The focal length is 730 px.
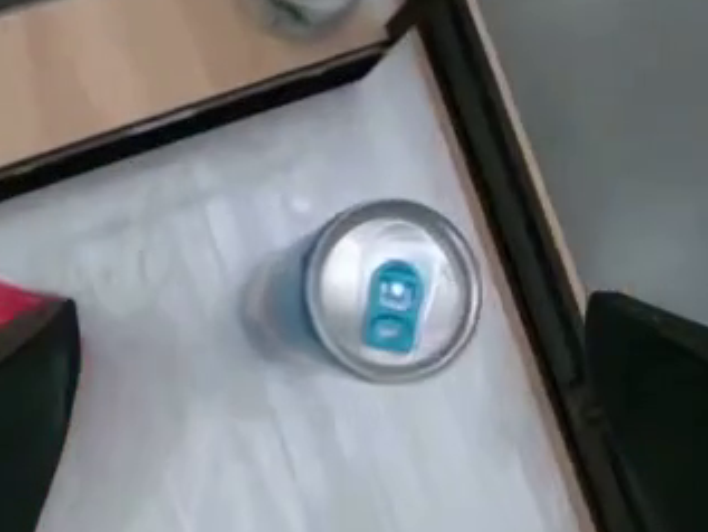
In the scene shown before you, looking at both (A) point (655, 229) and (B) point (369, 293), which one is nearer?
(B) point (369, 293)

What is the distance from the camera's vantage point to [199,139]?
335 millimetres

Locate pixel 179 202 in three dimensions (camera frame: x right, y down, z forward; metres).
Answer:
(-0.082, -0.030, 0.329)

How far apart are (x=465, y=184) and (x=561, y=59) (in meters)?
1.109

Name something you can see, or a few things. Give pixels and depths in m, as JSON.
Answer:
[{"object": "silver-blue can", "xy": [391, 293], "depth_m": 0.205}]

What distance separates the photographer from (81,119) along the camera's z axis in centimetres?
27.5

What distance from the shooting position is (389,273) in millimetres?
206

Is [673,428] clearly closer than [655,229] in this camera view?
Yes

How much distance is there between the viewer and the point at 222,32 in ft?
0.971

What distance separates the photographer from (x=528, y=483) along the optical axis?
36.2 centimetres

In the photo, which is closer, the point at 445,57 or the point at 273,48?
the point at 273,48

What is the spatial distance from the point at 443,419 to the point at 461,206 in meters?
0.103

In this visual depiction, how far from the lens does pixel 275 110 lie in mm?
347

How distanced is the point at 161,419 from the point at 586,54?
4.186ft

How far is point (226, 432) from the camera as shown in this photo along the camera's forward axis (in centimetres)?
32.5

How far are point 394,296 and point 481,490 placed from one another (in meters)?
0.184

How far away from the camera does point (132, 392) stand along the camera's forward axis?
0.315 meters

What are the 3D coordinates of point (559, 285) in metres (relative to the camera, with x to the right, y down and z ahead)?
(0.097, 0.008, 0.363)
